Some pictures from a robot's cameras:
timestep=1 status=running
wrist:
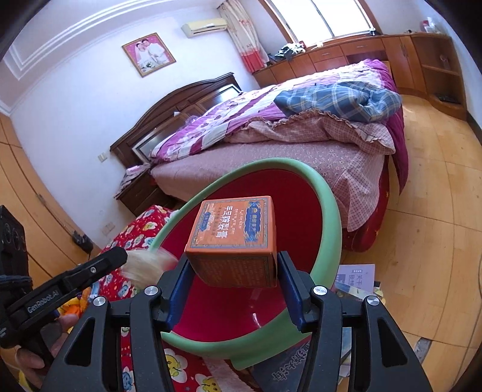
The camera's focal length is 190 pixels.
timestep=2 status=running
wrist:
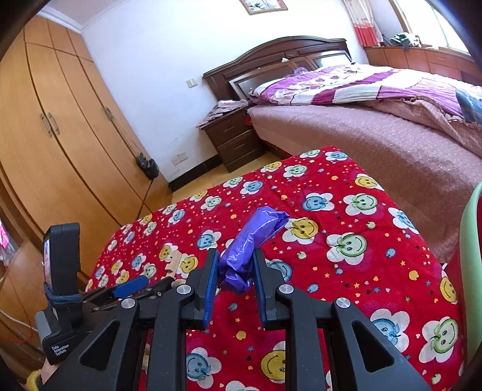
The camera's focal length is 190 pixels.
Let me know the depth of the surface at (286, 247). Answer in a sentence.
I'd say 18cm.
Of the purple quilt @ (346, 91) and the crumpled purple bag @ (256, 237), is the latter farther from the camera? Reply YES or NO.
NO
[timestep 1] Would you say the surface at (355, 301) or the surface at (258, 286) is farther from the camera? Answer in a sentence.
The surface at (258, 286) lies farther out.
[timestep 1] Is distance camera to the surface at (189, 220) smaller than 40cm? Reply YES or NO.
YES
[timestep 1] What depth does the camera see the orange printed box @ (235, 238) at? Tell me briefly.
About 10cm from the camera.
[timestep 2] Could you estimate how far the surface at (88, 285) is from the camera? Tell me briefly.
Looks like 29cm.
